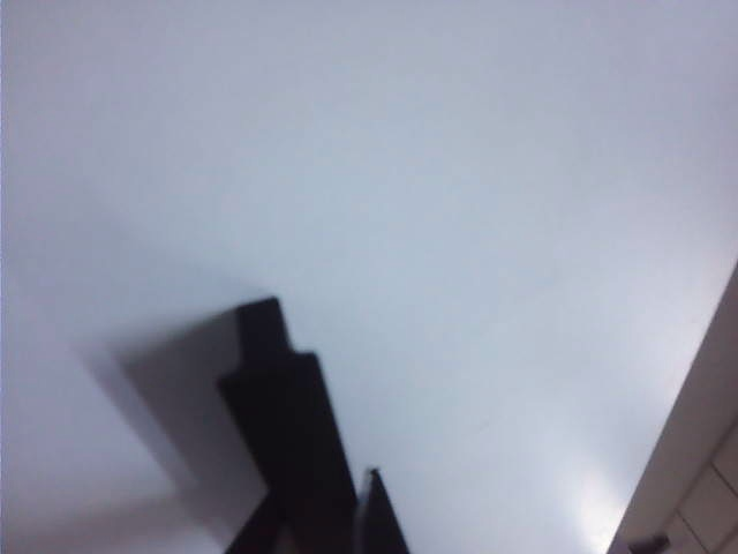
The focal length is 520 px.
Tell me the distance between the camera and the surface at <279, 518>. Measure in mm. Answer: approximately 83 millimeters
